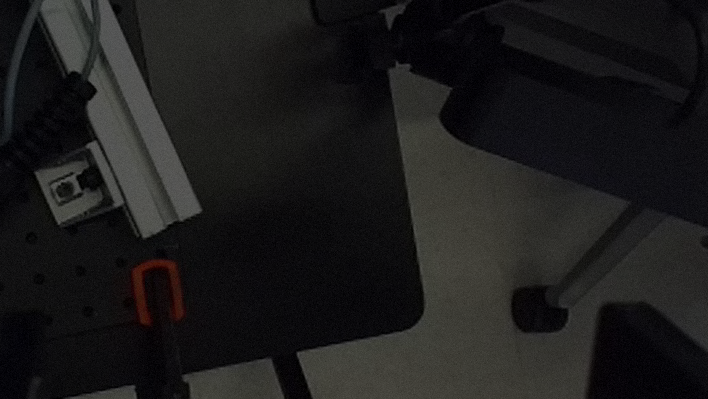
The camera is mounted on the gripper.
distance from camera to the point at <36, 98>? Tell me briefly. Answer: Close to 0.59 meters.
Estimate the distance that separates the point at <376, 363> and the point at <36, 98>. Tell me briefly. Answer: Straight line: 0.90 meters.
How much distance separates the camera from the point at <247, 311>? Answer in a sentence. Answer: That's 0.64 meters.
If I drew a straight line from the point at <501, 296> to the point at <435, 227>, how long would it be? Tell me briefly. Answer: Roughly 0.14 meters in a straight line.
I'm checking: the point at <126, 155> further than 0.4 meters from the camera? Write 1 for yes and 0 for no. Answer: 1
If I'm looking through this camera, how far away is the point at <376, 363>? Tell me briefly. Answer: Close to 1.41 meters.
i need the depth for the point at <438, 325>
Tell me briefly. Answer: Around 1.44 meters.
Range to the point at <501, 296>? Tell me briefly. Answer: Roughly 1.47 meters from the viewpoint.
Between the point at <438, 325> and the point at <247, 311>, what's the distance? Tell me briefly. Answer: Looks like 0.83 meters.
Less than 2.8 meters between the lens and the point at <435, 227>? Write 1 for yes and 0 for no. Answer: 1
